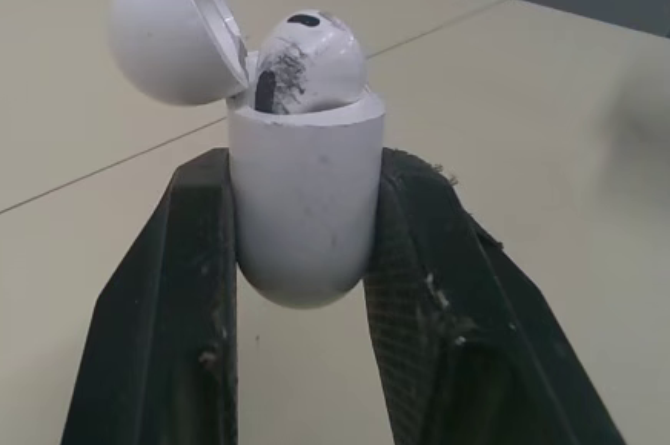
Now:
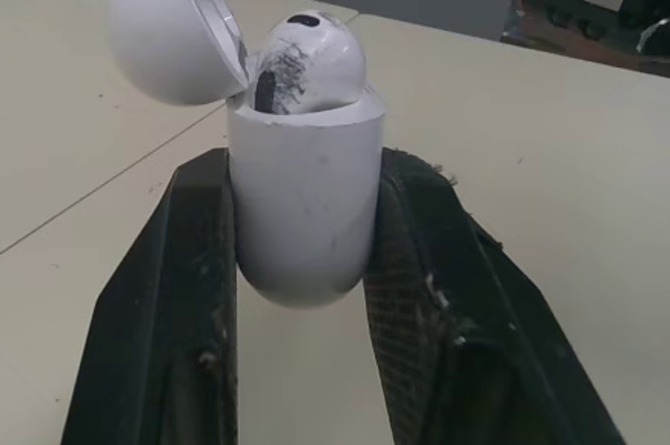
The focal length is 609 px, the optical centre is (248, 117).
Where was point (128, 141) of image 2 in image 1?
hidden
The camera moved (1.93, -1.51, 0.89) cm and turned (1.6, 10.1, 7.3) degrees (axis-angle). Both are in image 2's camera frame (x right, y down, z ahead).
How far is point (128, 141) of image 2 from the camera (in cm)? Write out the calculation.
In image 1: hidden, so can't triangulate
Depth ~ 36.0 cm
